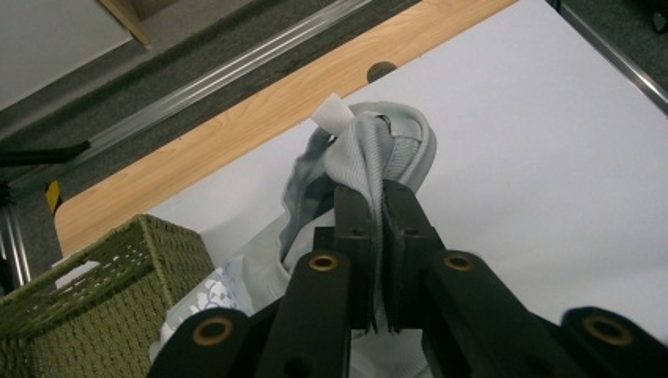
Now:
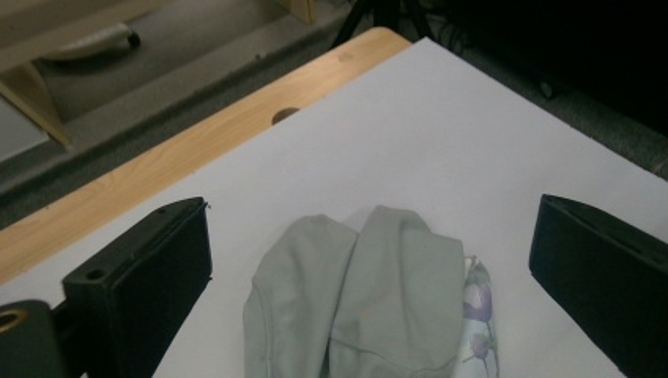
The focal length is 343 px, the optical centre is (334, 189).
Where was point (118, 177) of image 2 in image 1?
[233, 116]
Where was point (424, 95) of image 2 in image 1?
[520, 64]
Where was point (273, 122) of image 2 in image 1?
[369, 78]
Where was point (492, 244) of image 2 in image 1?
[553, 222]
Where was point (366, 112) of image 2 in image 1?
[459, 78]
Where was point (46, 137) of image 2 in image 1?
[130, 37]
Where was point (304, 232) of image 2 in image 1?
hidden
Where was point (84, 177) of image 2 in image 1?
[165, 79]
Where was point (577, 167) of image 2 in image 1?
[657, 160]
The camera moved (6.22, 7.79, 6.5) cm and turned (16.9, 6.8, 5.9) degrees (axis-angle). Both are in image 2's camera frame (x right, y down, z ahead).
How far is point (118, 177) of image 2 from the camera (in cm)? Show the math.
Same point in image 1: (233, 116)
Lens distortion: small
With the camera's turn undone = (233, 116) rotated by (-16.9, -6.8, -5.9) degrees = (187, 231)
Shift in x = 187 - 118 = 69 px
Pixels from centre = 187 - 334 = -147 px
Depth = (focal length · move right - pixels from centre · move ahead) / shift = (343 · 6.22 - (-147) · 6.5) / 69 = (2133.46 - (-955.5)) / 69 = 3088.96 / 69 = 44.8 cm
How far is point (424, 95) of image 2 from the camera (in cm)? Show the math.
Same point in image 1: (520, 64)
Lens distortion: small
With the camera's turn undone = (520, 64) rotated by (-16.9, -6.8, -5.9) degrees = (453, 160)
Shift in y = 160 - 95 = 65 px
Pixels from centre = 160 - 189 = -29 px
Depth = (focal length · move down - pixels from centre · move ahead) / shift = (343 · 7.79 - (-29) · 6.5) / 65 = (2671.97 - (-188.5)) / 65 = 2860.47 / 65 = 44.0 cm
